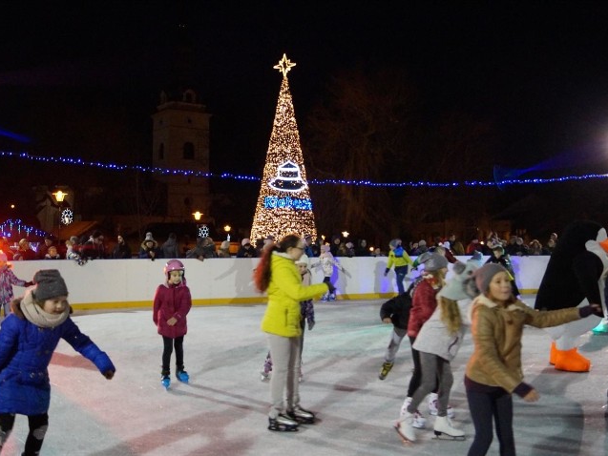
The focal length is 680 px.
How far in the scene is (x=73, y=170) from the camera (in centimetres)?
3504

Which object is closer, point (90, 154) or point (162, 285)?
point (162, 285)

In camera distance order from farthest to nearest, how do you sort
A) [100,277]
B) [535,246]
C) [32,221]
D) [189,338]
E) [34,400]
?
[32,221], [535,246], [100,277], [189,338], [34,400]

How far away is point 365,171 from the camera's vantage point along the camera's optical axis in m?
28.4

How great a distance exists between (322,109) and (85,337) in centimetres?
2614

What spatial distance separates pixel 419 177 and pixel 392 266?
50.0ft

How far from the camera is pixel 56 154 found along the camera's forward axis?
108ft

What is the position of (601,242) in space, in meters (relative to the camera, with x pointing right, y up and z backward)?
(3.40, -0.17, -7.78)

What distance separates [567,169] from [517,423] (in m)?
30.9

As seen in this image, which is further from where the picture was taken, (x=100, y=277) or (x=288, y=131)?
(x=288, y=131)

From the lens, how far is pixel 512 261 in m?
16.6

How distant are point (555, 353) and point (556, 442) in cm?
289

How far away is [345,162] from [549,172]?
40.1ft

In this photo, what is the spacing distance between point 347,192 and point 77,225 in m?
22.6

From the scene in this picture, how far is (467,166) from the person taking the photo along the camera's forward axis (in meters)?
29.5

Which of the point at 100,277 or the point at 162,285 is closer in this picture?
the point at 162,285

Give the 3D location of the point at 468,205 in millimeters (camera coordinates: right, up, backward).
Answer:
(7141, 977, -29604)

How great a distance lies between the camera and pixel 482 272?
3.64 m

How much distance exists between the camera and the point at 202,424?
16.8 feet

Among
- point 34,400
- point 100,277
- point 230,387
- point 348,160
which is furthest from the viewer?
point 348,160

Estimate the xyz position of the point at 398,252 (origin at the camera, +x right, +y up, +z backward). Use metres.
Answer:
(2.05, -0.53, -14.76)

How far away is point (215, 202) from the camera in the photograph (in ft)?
175

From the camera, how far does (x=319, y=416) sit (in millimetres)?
5371
